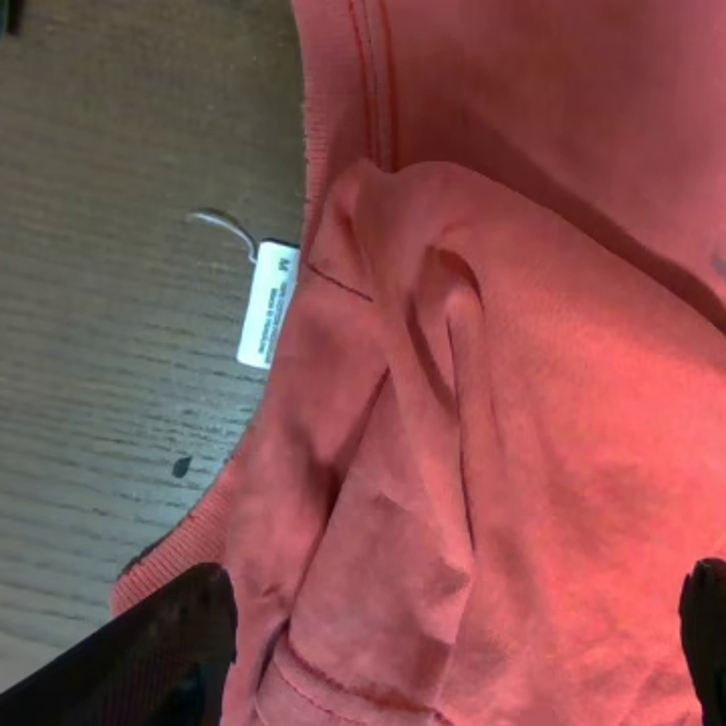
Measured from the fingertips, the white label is 103 mm away.
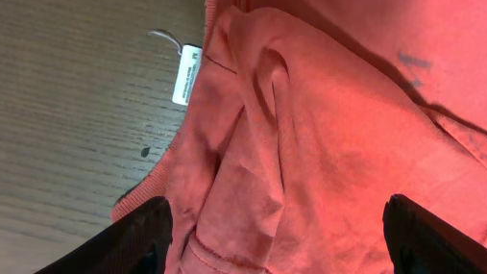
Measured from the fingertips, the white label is 103 mm away.
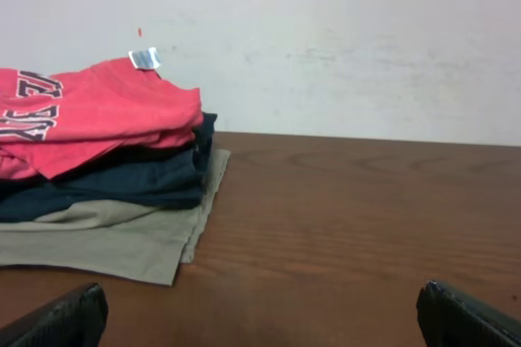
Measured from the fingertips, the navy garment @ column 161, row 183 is 267 mm away.
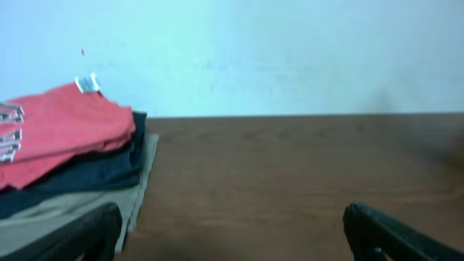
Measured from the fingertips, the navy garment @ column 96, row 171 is 324 mm away.
